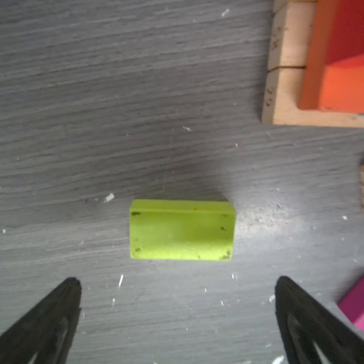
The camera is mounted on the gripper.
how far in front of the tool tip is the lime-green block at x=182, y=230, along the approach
approximately 1.2 inches
